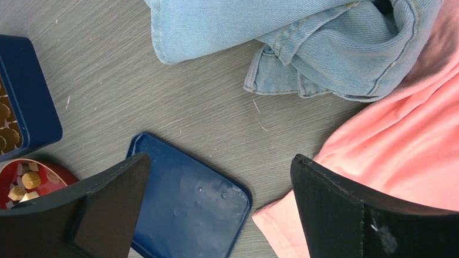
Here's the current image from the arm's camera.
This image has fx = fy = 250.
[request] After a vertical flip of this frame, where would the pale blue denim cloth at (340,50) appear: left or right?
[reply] right
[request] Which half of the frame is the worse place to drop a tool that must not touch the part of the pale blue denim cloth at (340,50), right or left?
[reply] right
